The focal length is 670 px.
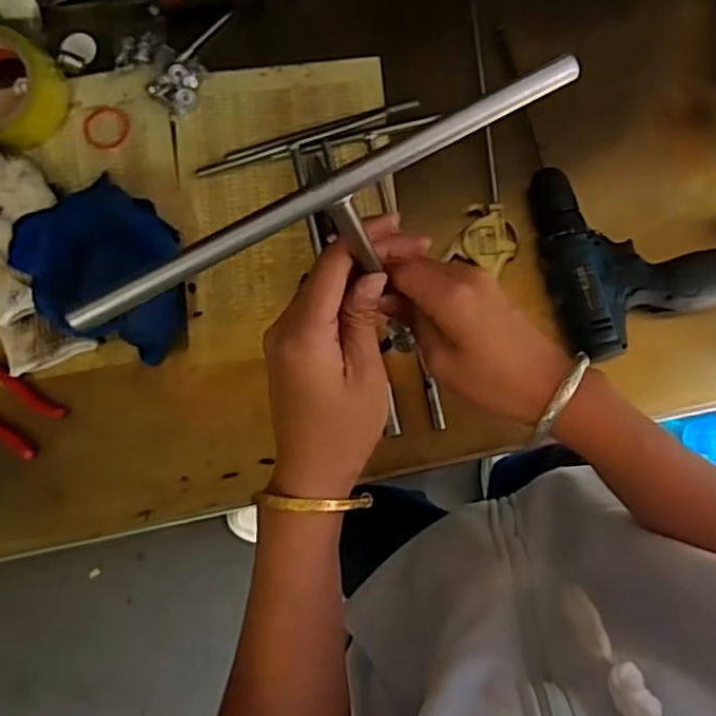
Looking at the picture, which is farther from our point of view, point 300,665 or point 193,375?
point 193,375

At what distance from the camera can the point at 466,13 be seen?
0.653 metres

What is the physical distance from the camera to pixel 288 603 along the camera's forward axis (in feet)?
1.131

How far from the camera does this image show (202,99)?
689mm

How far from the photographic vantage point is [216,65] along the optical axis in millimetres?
690

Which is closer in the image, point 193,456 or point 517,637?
point 517,637

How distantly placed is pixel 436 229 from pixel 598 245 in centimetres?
15.5

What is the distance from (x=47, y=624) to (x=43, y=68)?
120.9 cm

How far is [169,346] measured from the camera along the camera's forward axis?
0.661m

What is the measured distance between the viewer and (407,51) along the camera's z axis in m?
0.670

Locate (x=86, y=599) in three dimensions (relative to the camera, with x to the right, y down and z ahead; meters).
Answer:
(-0.532, 0.483, 1.511)

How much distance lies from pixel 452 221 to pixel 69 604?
1265 mm

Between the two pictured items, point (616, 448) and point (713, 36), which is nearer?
point (616, 448)

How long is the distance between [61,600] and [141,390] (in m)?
1.038

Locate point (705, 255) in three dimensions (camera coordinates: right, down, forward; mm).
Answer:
(320, -94, 567)

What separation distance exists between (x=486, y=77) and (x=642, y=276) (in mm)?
256

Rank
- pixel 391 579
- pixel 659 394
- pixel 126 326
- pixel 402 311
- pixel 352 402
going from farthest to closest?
pixel 659 394
pixel 126 326
pixel 391 579
pixel 402 311
pixel 352 402

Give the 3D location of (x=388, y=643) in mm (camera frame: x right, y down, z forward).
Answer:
(27, 203, 500)

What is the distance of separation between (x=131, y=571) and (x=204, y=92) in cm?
110.5

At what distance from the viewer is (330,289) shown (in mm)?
312

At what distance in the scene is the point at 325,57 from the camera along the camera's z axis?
0.690 metres

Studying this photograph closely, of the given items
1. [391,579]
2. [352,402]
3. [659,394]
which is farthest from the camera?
[659,394]

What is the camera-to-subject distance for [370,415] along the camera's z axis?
1.092 ft
